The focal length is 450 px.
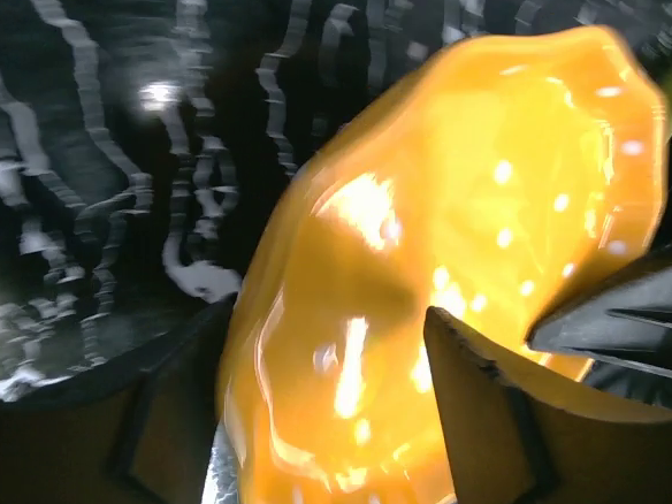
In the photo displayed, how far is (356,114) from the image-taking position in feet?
0.58

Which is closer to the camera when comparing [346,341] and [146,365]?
[146,365]

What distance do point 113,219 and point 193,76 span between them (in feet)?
0.17

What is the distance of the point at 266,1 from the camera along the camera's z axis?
0.468 ft

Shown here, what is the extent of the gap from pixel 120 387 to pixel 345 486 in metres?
0.12

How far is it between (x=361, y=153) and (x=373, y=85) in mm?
66

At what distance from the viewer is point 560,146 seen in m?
0.16

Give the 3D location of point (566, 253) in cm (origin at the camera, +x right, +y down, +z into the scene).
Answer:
(9.9, 0.1, 19.1)

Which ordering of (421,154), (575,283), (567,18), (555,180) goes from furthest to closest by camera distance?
(567,18) → (575,283) → (555,180) → (421,154)

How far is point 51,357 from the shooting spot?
14.2cm

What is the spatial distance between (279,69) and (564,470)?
139 millimetres

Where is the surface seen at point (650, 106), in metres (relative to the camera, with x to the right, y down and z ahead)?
(0.108, -0.050, 0.153)

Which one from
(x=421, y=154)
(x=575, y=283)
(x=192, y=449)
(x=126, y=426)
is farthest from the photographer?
(x=575, y=283)

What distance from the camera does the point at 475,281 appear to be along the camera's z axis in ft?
0.54

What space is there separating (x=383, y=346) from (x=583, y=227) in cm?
10.5

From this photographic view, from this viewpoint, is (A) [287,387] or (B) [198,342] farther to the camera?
(A) [287,387]

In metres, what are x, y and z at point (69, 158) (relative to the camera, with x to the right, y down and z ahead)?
(-0.076, -0.027, 0.127)

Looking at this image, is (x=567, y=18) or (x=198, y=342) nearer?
(x=198, y=342)

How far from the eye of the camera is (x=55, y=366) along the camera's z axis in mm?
144

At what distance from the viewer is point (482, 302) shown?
0.17 meters

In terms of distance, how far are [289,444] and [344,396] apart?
24 mm

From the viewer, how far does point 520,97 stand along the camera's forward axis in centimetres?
14.2

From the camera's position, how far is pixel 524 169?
0.15 m
